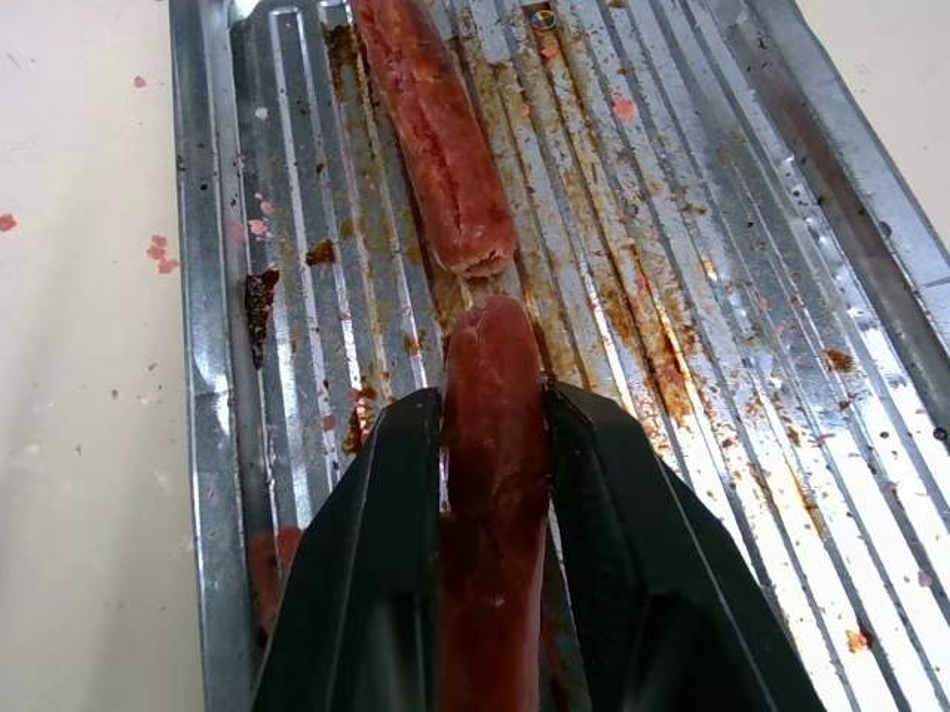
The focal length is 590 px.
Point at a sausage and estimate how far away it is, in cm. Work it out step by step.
Pixel: (490, 491)
Edge pixels: (449, 503), (547, 504)
Size in pixels = √((547 - 449)² + (504 - 503)²) = 98 px
Real size ≈ 1.5 cm
Depth = focal length × real size / size in pixels = 590 × 1.5 / 98 = 9.0 cm
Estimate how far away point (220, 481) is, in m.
0.11
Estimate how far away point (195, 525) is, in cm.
10.7
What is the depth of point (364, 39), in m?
0.14
